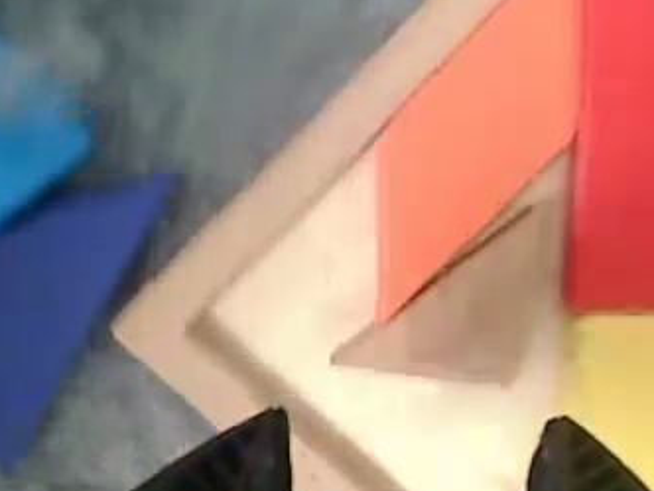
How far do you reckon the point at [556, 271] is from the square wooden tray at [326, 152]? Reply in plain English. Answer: ~5.1 centimeters
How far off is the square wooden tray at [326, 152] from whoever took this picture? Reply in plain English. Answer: Close to 16.5 centimeters.
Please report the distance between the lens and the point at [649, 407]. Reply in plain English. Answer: Maybe 17.3 centimeters.
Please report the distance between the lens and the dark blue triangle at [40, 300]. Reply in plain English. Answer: It's 16.9 centimeters away.
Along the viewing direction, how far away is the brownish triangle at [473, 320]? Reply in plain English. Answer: About 17.4 centimeters.
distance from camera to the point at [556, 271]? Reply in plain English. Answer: It's about 17.2 centimeters away.
